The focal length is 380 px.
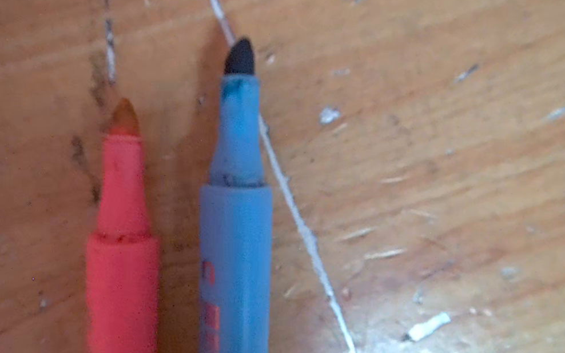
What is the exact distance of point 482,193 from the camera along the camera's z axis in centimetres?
9.5

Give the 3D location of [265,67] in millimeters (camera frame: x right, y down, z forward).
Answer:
(-4, -21, 85)

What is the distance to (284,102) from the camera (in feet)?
0.28

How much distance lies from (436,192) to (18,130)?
9.4 centimetres

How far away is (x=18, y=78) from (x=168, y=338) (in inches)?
2.52

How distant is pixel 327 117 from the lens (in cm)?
8.8

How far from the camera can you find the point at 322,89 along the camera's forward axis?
8.8 cm

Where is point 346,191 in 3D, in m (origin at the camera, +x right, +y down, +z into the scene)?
(0.014, 0.004, 0.090)

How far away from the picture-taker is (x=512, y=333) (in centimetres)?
9.9

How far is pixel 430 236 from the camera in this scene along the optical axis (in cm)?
9.4

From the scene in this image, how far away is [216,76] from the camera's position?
0.08 meters

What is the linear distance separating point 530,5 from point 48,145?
0.10 meters

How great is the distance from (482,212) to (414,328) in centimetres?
2.9

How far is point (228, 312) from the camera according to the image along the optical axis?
0.07 metres

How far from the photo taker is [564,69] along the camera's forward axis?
0.312 feet

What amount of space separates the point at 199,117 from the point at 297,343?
55mm

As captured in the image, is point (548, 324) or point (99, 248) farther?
point (548, 324)

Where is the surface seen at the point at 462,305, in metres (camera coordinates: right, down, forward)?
(0.042, 0.029, 0.096)

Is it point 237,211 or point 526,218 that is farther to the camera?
point 526,218
